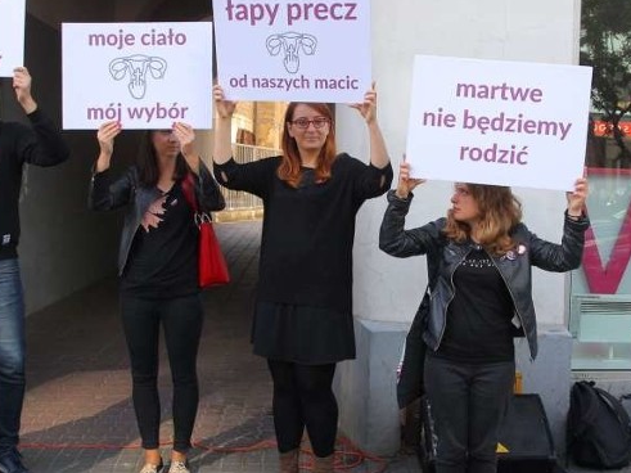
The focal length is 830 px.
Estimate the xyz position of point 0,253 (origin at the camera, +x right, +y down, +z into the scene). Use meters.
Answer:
(-1.58, 0.09, 4.32)

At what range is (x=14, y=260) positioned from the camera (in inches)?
174

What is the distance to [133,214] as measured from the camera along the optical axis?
4232mm

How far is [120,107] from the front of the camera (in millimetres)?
4053

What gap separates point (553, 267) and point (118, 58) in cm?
227

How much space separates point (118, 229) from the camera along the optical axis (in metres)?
12.4

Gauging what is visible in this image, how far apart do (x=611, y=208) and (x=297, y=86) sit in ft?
8.59

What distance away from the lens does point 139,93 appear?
4.04 m

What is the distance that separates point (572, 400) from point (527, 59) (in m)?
2.00

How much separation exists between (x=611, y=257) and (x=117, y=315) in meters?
5.55

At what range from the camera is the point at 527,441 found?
438 centimetres

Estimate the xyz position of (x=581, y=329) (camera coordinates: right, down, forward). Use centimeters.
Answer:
(173, 61, 529)

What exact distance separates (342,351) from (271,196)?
0.79 m

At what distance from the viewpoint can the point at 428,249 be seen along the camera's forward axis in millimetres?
3652

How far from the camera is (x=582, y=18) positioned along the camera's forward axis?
5.21 metres

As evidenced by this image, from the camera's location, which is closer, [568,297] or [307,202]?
[307,202]

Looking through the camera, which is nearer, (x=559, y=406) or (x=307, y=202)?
(x=307, y=202)

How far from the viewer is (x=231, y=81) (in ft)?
13.0

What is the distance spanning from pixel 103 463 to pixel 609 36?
407 cm

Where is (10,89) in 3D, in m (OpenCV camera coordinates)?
(-2.82, -1.37, 8.01)
